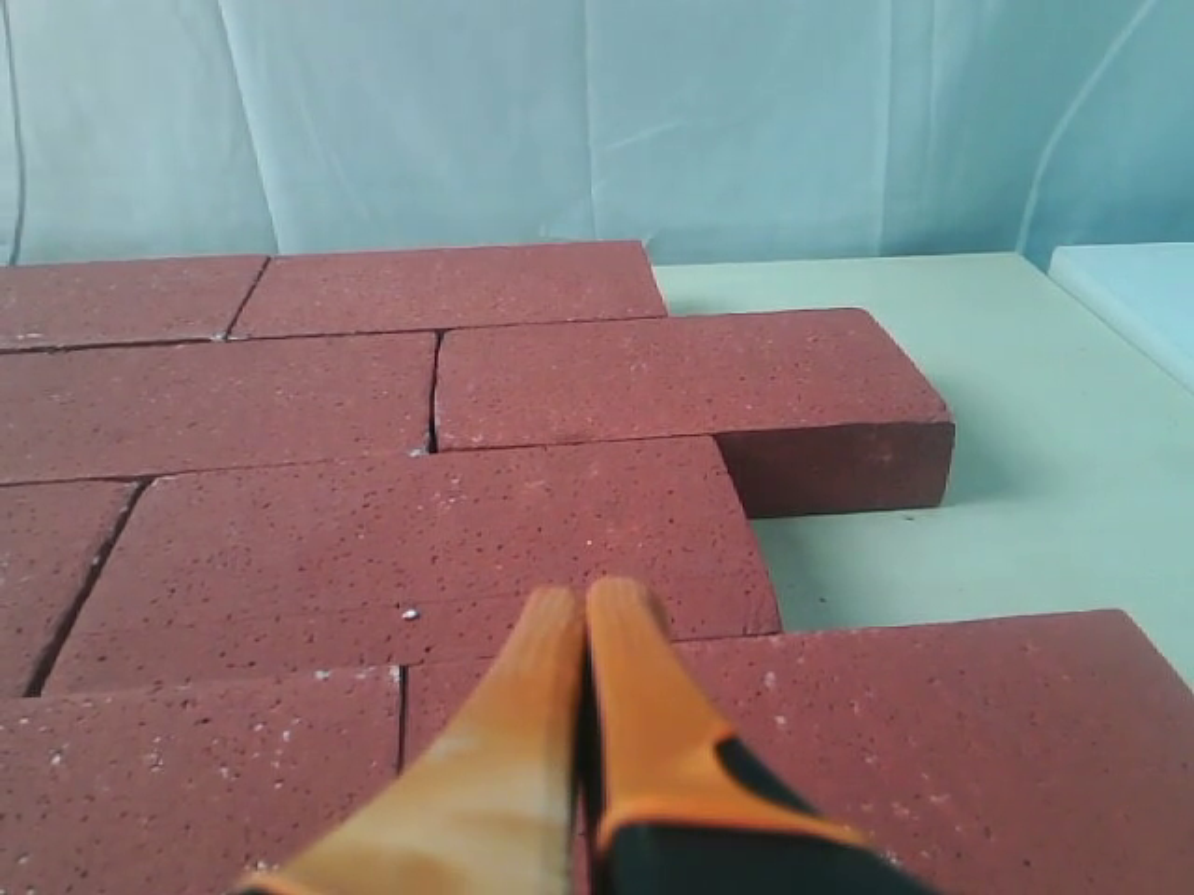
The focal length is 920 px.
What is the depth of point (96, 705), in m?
0.276
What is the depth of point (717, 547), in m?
0.336
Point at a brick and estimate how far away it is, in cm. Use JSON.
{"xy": [827, 424], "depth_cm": 40.6}
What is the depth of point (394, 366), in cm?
45.6
